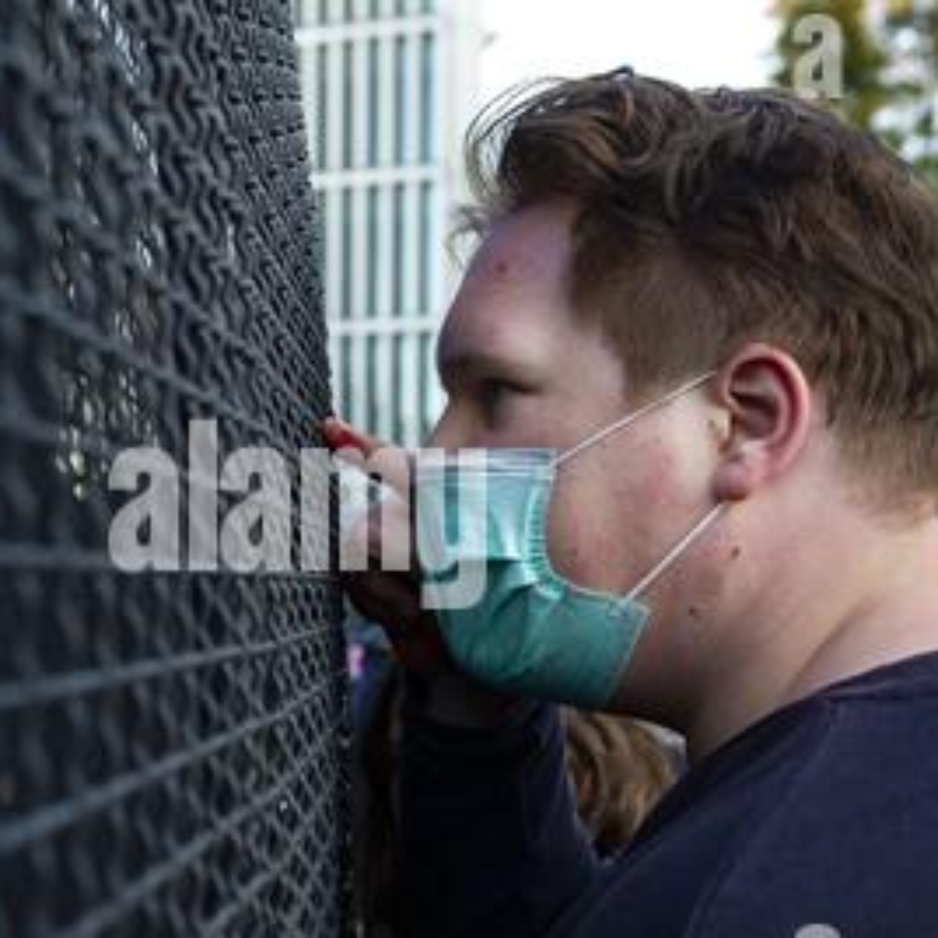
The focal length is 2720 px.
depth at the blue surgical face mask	109 cm.
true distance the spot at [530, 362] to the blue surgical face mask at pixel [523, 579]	9 cm.
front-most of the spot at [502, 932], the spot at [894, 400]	The spot at [894, 400].
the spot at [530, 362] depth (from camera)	105 cm.
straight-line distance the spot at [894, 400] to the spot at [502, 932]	31 cm.
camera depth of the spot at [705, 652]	105 cm.
